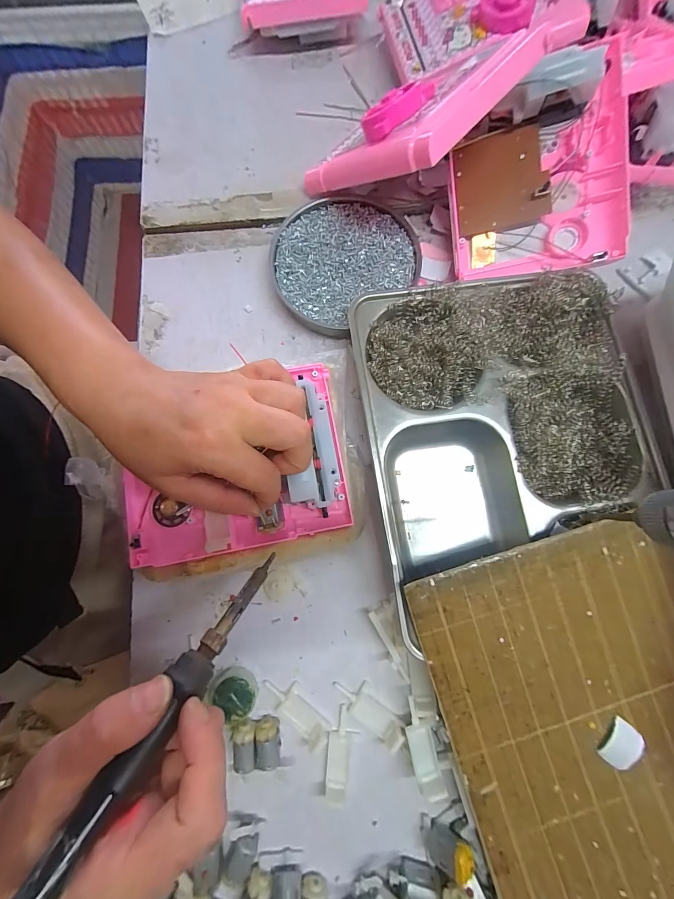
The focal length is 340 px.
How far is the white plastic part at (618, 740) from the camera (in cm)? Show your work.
Endpoints: (635, 728), (608, 765)
True span ≈ 3.0 cm
Apparent span = √((635 - 608)² + (765 - 728)²) = 46 px
Depth = focal length × true span / apparent span = 340 × 3.0 / 46 = 22.2 cm
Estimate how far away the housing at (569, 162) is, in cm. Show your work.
Endpoints: (616, 35), (615, 262)
True span ≈ 19.0 cm
Apparent span = √((616 - 615)² + (262 - 35)²) = 227 px
Depth = focal length × true span / apparent span = 340 × 19.0 / 227 = 28.5 cm
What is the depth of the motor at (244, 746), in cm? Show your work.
Endpoints: (243, 720), (242, 774)
True span ≈ 4.0 cm
Apparent span = √((243 - 242)² + (774 - 720)²) = 54 px
Depth = focal length × true span / apparent span = 340 × 4.0 / 54 = 25.2 cm
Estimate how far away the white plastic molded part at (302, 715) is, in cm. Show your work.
Endpoints: (266, 680), (321, 745)
True span ≈ 6.5 cm
Apparent span = √((321 - 266)² + (745 - 680)²) = 85 px
Depth = focal length × true span / apparent span = 340 × 6.5 / 85 = 26.0 cm
